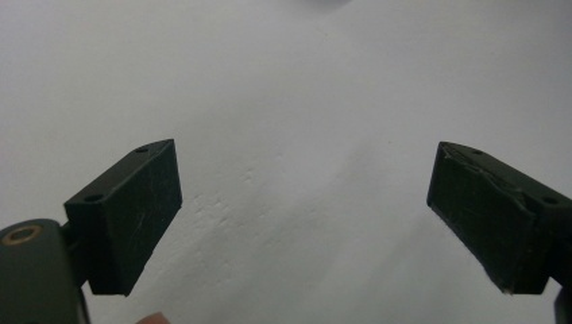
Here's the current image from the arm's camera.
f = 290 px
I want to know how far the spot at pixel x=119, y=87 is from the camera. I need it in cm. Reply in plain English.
It's about 16.7 cm away.
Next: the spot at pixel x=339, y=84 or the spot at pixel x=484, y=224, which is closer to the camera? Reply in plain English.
The spot at pixel x=484, y=224 is closer to the camera.
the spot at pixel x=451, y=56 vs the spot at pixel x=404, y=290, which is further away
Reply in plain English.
It would be the spot at pixel x=451, y=56.
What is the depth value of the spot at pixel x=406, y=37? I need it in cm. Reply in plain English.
The spot at pixel x=406, y=37 sits about 18.4 cm away.
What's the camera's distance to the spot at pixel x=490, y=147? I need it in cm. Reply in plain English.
It's 14.8 cm away.
